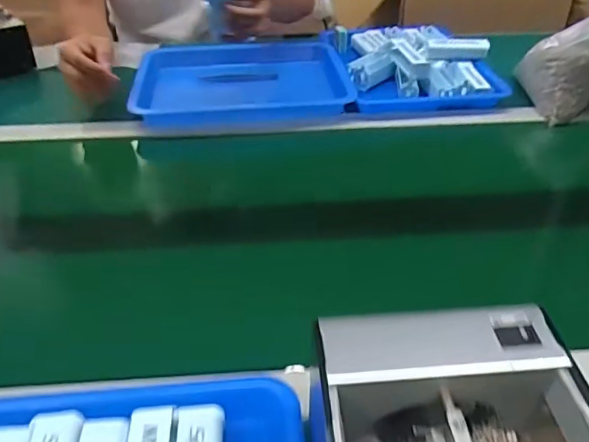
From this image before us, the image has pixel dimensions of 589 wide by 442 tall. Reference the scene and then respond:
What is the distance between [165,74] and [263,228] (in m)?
0.446

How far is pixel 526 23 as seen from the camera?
111.2 centimetres

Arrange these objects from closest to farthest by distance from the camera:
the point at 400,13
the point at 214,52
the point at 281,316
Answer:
the point at 214,52, the point at 400,13, the point at 281,316

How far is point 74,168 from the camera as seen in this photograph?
112.9 cm

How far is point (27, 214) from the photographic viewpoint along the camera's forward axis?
108.7 centimetres

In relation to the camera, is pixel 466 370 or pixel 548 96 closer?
pixel 466 370

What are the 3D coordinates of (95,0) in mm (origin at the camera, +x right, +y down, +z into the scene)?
(-382, -422, 998)

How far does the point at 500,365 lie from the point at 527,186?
2.309 feet

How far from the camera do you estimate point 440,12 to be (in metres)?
1.180

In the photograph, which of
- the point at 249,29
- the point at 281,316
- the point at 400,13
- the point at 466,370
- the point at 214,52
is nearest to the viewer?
the point at 466,370

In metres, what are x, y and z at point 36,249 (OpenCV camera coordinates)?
(-0.537, 0.060, 1.088)

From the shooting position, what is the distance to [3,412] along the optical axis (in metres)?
0.372

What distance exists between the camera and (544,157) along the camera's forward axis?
833 mm

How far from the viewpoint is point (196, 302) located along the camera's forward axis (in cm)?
114.4

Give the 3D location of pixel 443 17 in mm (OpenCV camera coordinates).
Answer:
(338, -462, 1182)

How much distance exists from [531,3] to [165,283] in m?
0.974

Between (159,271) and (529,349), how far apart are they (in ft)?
3.125

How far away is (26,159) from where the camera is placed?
107.2cm

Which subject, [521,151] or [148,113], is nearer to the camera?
[148,113]

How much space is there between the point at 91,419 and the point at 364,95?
24.53 inches

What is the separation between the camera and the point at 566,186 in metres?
0.845

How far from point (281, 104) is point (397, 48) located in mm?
213

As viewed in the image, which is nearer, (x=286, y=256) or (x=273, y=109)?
(x=273, y=109)
